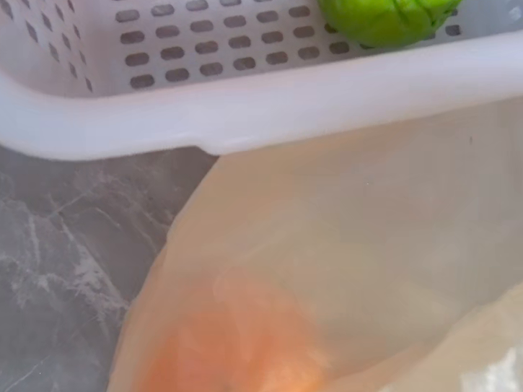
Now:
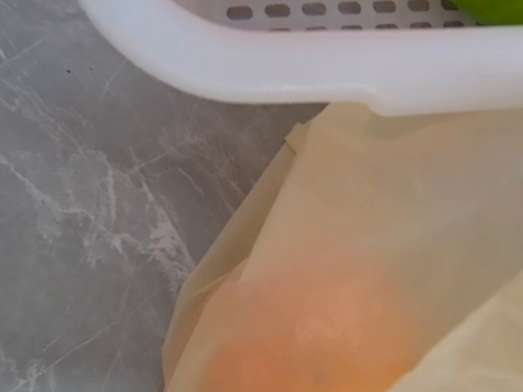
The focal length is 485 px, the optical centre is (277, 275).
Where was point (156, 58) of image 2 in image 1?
[6, 132]
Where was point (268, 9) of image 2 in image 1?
[164, 53]
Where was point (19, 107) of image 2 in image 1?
out of view
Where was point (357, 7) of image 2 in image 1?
[247, 41]
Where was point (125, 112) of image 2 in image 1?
[40, 162]
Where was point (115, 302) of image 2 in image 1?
[46, 338]
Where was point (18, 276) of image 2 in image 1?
out of view
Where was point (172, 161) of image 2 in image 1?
[88, 201]
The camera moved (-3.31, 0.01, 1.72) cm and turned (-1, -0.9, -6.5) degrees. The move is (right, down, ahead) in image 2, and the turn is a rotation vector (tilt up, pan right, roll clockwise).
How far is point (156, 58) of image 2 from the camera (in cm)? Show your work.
In image 1: (6, 132)
Lens distortion: small, but non-square pixels can throw off triangulation
Depth by eye ≈ 9.5 cm
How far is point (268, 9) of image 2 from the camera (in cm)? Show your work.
In image 1: (164, 53)
Lens distortion: small, but non-square pixels can throw off triangulation
Depth by eye ≈ 20.1 cm
